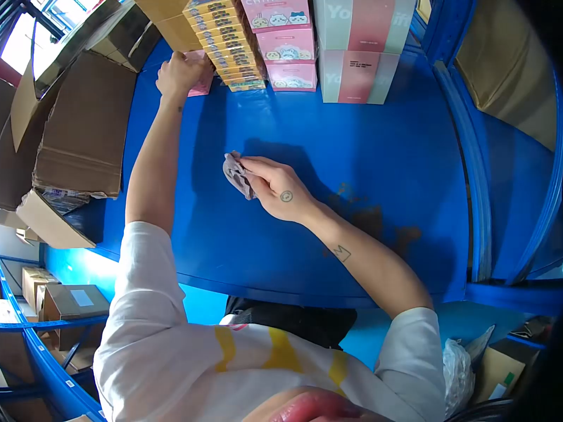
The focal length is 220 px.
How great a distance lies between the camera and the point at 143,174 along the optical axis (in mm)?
240

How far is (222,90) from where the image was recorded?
420 mm

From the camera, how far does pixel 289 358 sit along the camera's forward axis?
11.74 inches

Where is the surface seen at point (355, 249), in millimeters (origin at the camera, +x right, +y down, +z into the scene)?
(103, 53, 284)

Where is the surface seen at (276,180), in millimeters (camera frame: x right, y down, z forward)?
(-7, -42, 299)

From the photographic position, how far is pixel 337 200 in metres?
0.353

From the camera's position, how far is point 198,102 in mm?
429

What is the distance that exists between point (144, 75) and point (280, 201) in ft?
2.099

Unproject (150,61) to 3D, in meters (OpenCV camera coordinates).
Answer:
(-0.431, -0.519, 0.511)

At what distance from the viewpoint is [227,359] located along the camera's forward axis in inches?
8.53

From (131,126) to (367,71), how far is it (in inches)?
23.02

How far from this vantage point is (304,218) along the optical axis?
301 millimetres

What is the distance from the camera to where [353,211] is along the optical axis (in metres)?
0.346

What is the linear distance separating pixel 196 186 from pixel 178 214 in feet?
0.224

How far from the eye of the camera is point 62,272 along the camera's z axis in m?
1.408

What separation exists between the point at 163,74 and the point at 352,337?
0.803 metres

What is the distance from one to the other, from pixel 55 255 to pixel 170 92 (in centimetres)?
274.8
